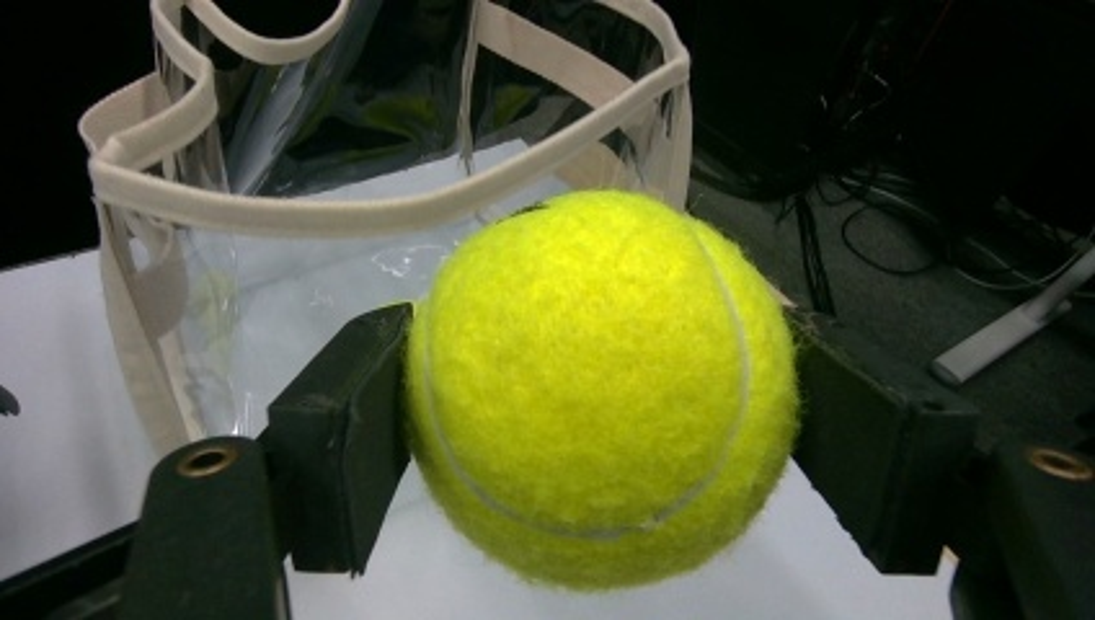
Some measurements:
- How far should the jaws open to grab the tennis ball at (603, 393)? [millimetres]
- 49 millimetres wide.
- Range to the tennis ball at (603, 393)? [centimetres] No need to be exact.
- That's 6 centimetres.
